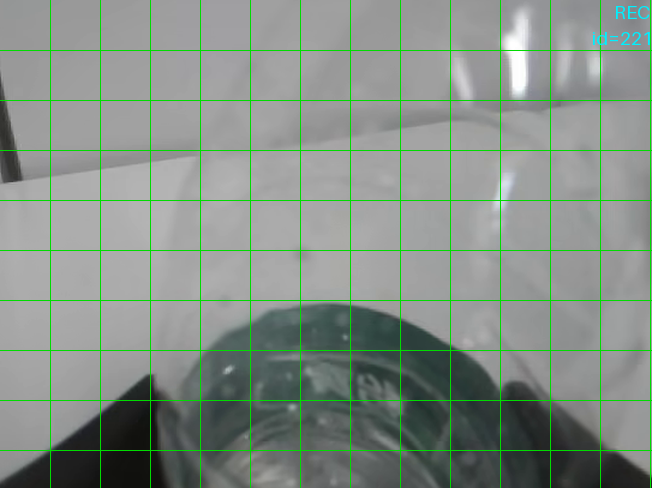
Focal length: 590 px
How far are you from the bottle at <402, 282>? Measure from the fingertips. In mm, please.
147mm

